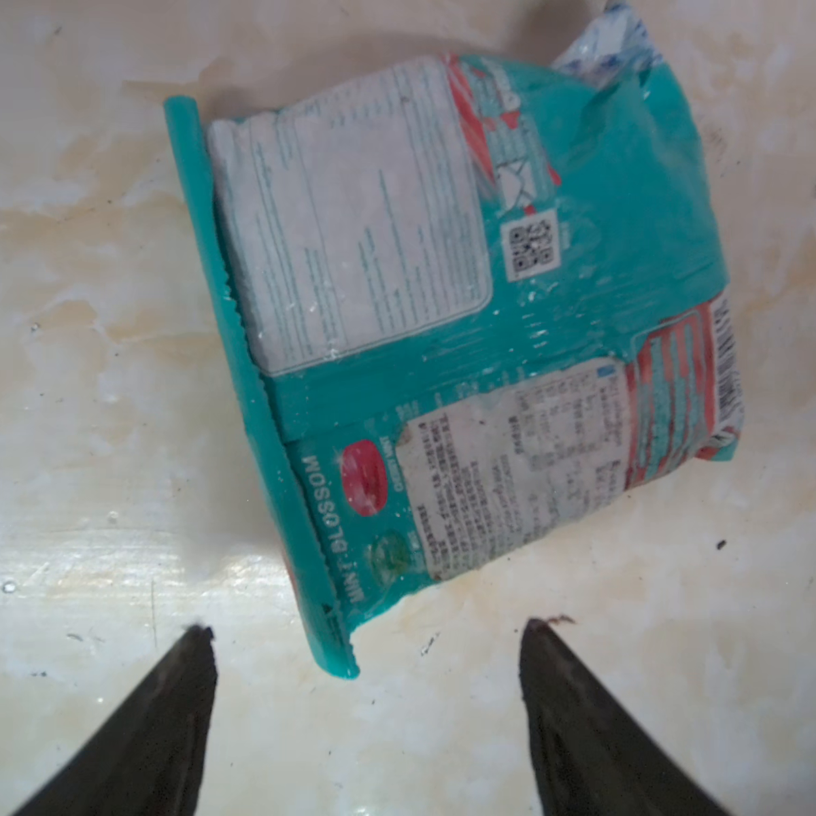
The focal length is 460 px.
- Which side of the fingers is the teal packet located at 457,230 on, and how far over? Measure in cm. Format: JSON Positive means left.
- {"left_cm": -2.3}
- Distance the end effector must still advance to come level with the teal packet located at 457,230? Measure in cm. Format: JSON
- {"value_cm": 4.5}
